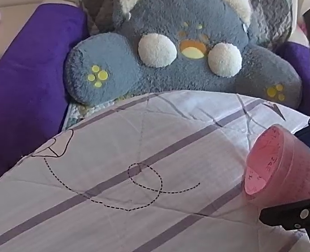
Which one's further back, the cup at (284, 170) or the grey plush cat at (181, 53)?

the grey plush cat

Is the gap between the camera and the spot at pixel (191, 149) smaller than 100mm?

no

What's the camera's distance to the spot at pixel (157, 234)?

approx. 193mm

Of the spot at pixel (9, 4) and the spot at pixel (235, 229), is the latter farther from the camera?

no

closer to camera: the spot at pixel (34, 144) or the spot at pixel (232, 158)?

the spot at pixel (232, 158)

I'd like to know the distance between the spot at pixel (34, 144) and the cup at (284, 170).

approx. 439mm

